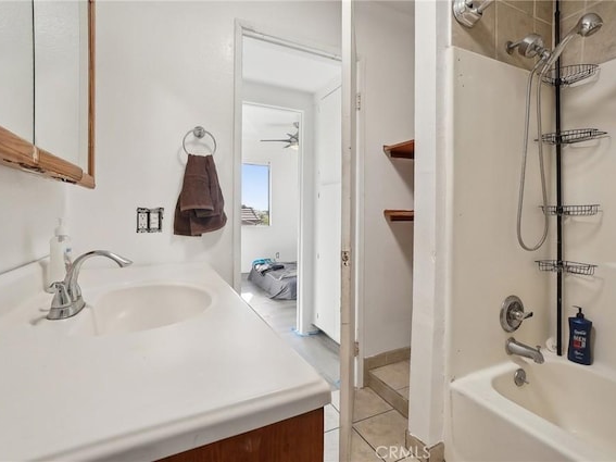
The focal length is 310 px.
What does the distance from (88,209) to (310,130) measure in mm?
2021

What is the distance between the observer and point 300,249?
9.79ft

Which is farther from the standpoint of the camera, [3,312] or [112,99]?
[112,99]

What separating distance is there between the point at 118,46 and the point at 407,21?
1.74 m

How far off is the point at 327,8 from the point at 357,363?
7.04 feet

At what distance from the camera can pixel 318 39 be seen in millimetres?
1850

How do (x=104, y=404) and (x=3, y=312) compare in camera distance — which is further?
(x=3, y=312)

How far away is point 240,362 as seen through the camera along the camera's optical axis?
0.50 meters

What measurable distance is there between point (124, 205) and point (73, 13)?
0.74 m

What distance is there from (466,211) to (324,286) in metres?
1.66

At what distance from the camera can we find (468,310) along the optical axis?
1.30 meters

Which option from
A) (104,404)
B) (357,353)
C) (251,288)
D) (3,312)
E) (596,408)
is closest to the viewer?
(104,404)

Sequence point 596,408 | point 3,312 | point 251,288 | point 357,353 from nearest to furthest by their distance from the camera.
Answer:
1. point 3,312
2. point 596,408
3. point 357,353
4. point 251,288

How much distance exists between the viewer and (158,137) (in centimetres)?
154

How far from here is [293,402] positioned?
424 millimetres

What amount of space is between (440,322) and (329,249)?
1.46 metres

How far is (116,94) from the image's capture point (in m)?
1.46

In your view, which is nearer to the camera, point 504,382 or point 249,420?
point 249,420

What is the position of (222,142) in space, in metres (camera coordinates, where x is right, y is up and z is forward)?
(-0.45, 0.46, 1.65)

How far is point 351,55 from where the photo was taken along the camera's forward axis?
40.6 inches

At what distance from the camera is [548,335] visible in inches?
61.9

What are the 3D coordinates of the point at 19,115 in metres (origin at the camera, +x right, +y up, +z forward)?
(-0.63, 0.25, 0.70)

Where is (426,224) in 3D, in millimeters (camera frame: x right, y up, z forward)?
(490, 27, 1280)
